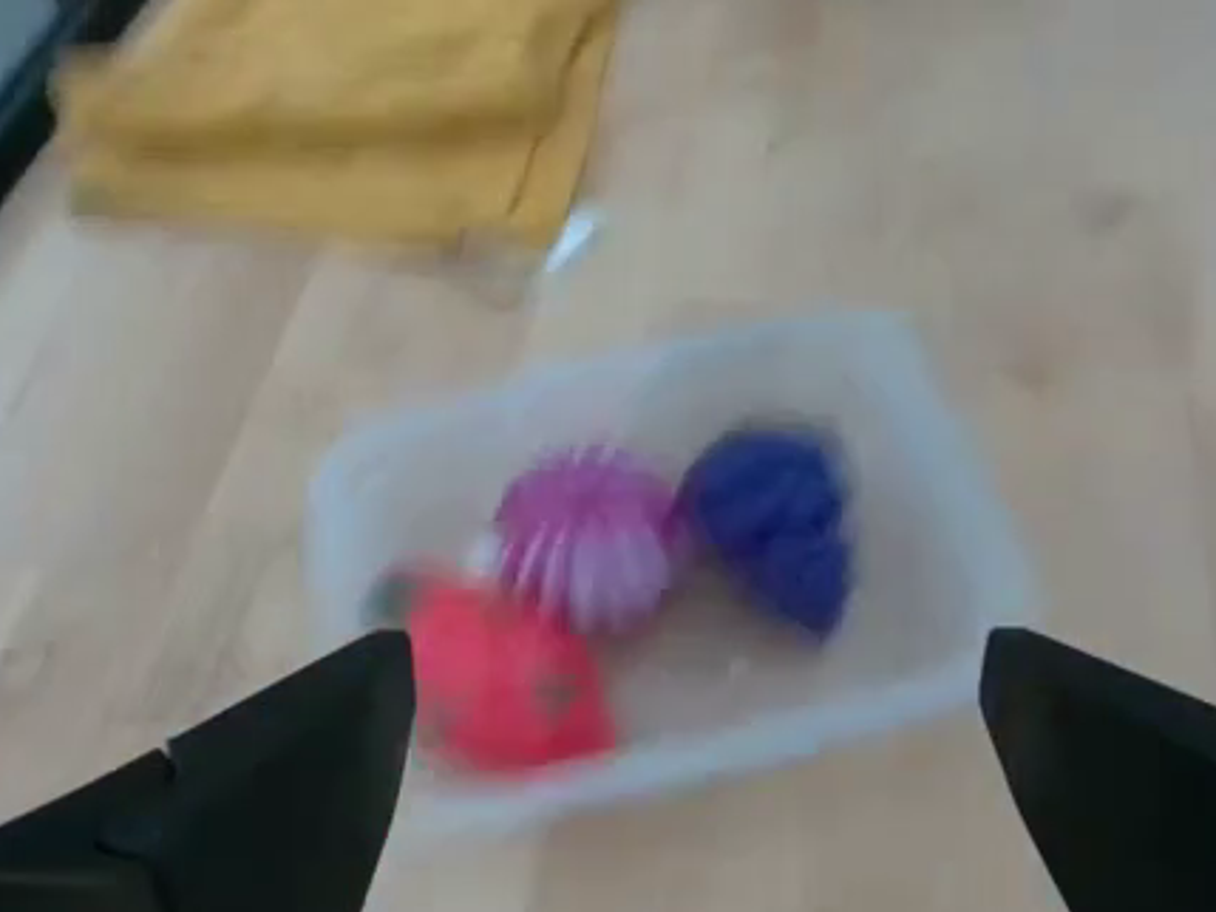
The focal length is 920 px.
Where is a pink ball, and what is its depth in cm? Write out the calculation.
Pixel: (593, 533)
Edge pixels: (510, 485), (670, 583)
Size in pixels = sqrt((670 - 510)^2 + (583 - 485)^2) = 188 px
Physical size: about 5.4 cm
Distance = focal length * physical size / size in pixels = 920 * 5.4 / 188 = 26.4 cm
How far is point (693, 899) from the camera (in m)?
0.246
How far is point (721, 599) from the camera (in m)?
0.286
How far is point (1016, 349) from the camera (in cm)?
32.6
